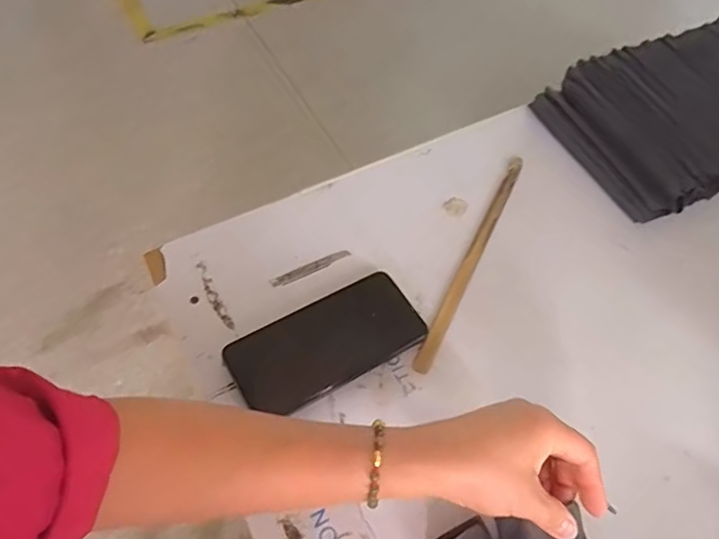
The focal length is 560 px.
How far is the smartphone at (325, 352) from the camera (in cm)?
47.7
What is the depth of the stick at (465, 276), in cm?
53.5
